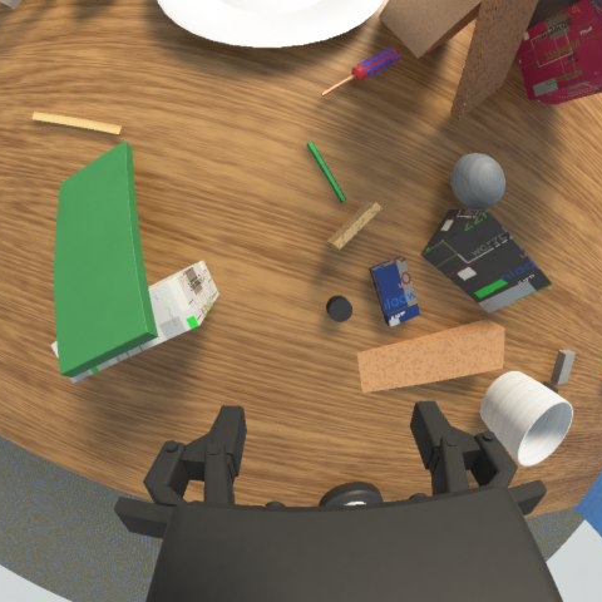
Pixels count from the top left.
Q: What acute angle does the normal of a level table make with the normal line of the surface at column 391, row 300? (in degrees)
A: 0°
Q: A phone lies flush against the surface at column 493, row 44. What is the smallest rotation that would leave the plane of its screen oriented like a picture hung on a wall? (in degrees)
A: 26°
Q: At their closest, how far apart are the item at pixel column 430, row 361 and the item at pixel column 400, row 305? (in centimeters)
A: 2.6 cm
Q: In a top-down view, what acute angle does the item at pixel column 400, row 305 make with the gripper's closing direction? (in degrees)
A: 70°
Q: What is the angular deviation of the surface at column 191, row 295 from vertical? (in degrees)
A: 1°
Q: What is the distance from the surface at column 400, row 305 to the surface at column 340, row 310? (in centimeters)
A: 6.1 cm
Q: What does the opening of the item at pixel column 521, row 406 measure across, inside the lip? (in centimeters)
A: 9.0 cm
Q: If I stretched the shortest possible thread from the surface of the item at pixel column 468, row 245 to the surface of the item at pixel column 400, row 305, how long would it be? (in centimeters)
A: 2.3 cm
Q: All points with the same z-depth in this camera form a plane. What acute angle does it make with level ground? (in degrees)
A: 15°
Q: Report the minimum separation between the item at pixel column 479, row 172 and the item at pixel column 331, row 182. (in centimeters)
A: 10.7 cm
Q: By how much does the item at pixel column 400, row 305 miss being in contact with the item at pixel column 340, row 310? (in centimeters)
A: 3.0 cm
